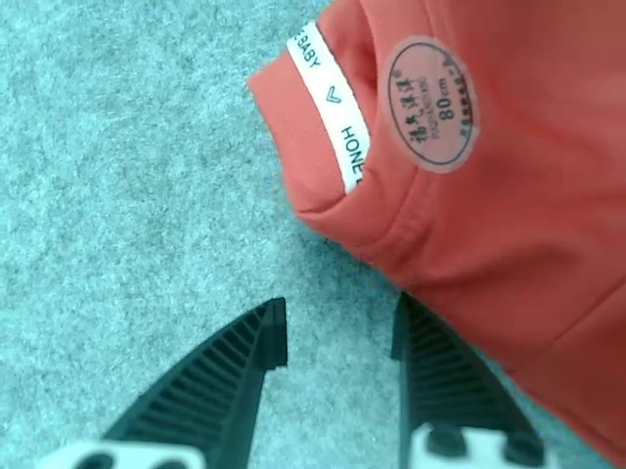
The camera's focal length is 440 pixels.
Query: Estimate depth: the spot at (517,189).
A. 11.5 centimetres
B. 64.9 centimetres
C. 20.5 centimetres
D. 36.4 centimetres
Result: A.
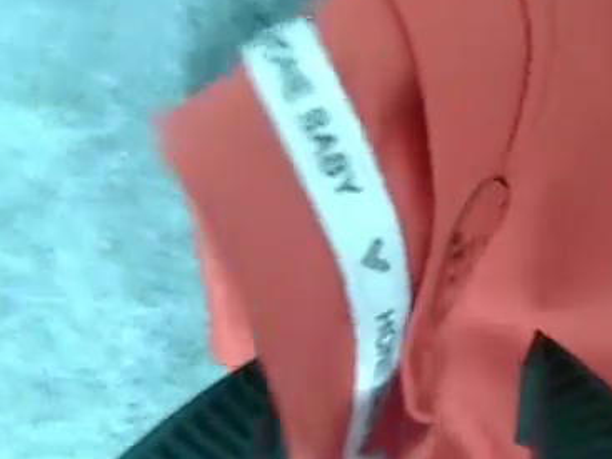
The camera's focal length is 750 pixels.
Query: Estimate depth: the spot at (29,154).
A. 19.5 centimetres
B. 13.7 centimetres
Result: B.
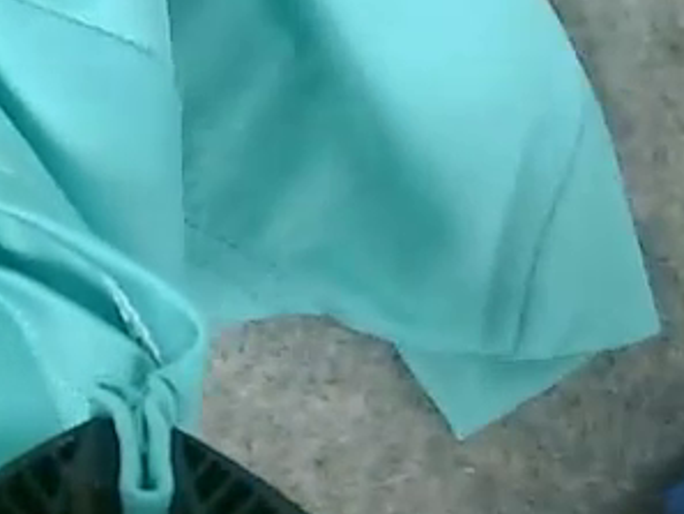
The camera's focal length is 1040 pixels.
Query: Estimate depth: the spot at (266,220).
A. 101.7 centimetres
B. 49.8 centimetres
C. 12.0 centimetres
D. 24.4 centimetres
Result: D.
